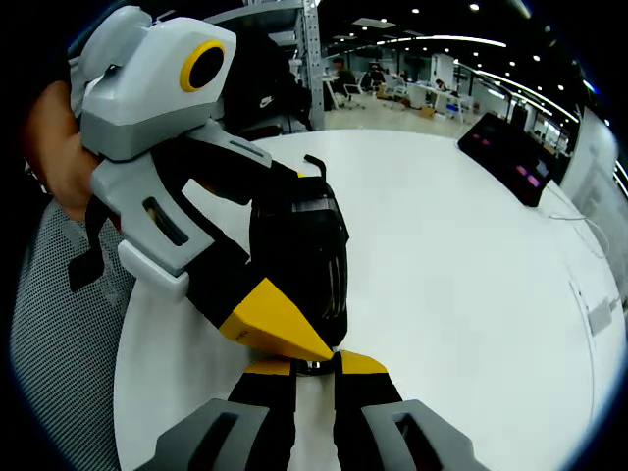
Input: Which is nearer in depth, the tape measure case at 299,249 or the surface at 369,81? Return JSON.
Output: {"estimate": "tape measure case at 299,249"}
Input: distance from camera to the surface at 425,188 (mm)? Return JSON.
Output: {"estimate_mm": 243}
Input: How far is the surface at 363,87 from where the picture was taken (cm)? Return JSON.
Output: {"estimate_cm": 342.5}
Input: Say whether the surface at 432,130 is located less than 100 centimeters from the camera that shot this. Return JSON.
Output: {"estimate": false}
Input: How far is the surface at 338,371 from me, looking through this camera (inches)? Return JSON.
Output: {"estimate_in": 3.4}
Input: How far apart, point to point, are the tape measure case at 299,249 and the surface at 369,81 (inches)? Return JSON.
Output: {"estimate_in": 198.0}
